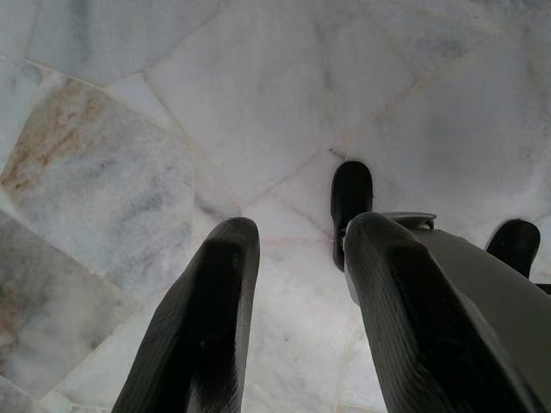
Quick one: depth of the spot at pixel (386, 268)?
7 centimeters
Does the spot at pixel (449, 168) sit beyond the 25 centimeters mark from the camera?
yes
Tell me the distance between the camera and the spot at pixel (274, 280).
68 centimeters
So is the spot at pixel (352, 265) further from the camera than 6.1 centimeters, would you say?
yes
Tell me the distance from the viewpoint to the spot at pixel (232, 145).
66 centimeters
